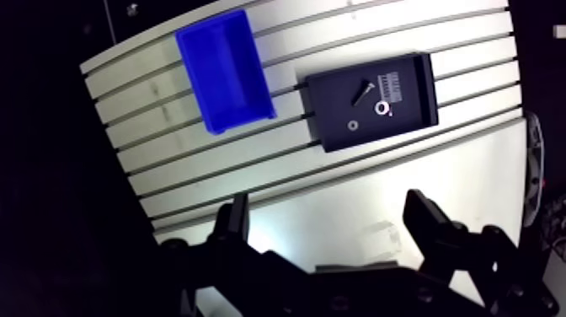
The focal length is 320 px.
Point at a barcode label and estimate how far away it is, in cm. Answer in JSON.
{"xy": [390, 86], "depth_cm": 50.0}
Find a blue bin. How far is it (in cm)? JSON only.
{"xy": [216, 44], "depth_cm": 48.3}
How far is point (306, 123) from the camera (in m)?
0.53
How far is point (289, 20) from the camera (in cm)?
47.1
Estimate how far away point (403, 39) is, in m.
0.48
